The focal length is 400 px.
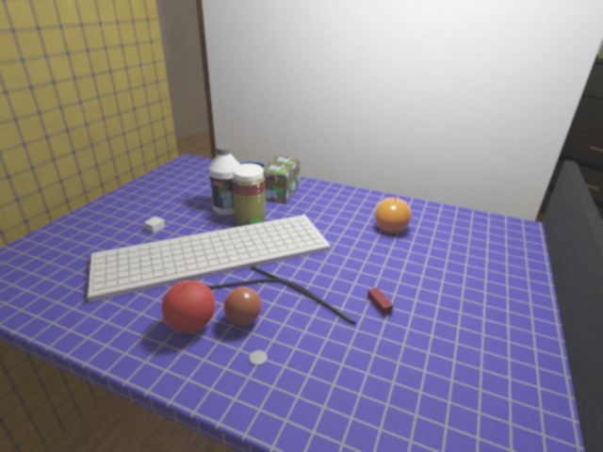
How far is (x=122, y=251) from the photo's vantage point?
29.43 inches

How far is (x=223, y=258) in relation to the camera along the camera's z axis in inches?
28.98

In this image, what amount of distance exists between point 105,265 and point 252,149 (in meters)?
0.738

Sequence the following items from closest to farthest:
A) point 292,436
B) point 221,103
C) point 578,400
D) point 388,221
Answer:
1. point 292,436
2. point 578,400
3. point 388,221
4. point 221,103

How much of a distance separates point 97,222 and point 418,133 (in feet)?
2.762

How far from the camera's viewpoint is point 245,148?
1.357m

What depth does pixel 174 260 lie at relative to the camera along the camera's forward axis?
0.728 metres

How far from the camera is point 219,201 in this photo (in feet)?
2.944

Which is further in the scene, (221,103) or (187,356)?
(221,103)

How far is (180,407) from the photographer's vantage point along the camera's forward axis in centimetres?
49.4

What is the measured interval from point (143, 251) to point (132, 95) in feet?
1.669

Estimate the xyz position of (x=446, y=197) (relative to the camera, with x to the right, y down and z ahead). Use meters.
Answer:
(0.420, -0.083, 1.159)

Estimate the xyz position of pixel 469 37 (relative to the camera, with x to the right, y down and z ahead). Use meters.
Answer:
(0.401, -0.451, 0.953)

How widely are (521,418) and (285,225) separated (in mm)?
522

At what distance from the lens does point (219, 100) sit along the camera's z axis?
1310mm

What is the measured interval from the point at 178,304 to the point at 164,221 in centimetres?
36.3

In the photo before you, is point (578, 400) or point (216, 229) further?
point (216, 229)

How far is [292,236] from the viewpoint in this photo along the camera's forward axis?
80.5 centimetres

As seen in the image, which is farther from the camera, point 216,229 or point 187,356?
point 216,229

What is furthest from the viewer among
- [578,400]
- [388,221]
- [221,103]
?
[221,103]

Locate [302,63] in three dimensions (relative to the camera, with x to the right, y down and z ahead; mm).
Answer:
(4, -465, 1142)

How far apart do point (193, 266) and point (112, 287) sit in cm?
13.4

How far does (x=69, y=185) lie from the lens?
929mm
